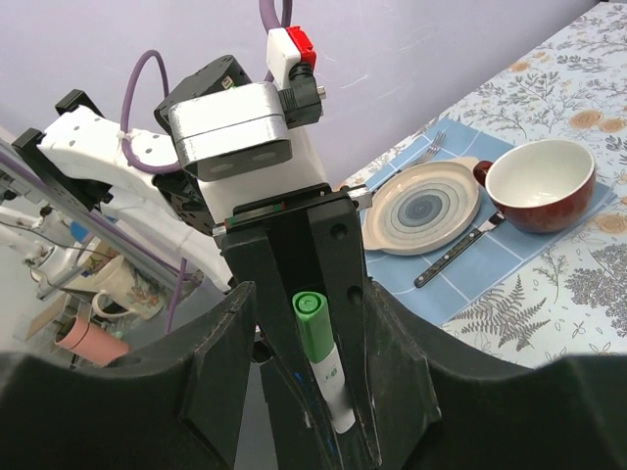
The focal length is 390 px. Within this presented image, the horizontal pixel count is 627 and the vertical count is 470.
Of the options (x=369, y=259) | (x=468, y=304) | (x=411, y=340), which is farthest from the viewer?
(x=369, y=259)

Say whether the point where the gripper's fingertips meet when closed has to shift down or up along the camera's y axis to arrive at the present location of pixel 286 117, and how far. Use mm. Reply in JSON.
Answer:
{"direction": "up", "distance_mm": 66}

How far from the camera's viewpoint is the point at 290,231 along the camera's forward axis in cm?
18.3

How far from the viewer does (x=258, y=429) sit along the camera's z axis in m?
0.528

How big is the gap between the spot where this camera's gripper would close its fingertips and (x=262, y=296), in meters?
0.037

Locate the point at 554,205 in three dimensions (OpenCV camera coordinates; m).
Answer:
(0.258, -0.037, 0.408)

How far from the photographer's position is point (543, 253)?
18.20 inches

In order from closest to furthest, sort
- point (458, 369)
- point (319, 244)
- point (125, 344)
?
point (458, 369) < point (319, 244) < point (125, 344)

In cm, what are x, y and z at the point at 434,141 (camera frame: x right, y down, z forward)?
(22.2, -18.0, 70.6)

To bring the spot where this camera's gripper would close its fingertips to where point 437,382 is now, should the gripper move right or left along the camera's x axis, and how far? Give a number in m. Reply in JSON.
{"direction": "right", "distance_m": 0.021}

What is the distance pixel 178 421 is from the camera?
2.53 inches

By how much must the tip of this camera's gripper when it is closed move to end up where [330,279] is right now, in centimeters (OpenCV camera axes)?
(0.9, 0.0, 3.1)

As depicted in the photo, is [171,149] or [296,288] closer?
[296,288]

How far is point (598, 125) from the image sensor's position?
1.767ft

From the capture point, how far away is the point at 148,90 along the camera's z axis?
629 millimetres

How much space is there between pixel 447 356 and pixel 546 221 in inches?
17.10

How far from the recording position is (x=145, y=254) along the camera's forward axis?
2.631 feet

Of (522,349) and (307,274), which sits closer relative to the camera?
(307,274)

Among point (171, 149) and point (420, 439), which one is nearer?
point (420, 439)

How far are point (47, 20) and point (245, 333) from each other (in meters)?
0.670

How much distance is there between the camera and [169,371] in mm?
63

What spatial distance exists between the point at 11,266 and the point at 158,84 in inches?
82.18

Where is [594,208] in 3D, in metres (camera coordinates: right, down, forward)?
(0.339, -0.038, 0.461)

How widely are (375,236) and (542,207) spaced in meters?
0.256

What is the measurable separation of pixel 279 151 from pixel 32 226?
1.327 metres

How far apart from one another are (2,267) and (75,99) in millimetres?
2209

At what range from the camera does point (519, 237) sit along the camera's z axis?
49.2 cm
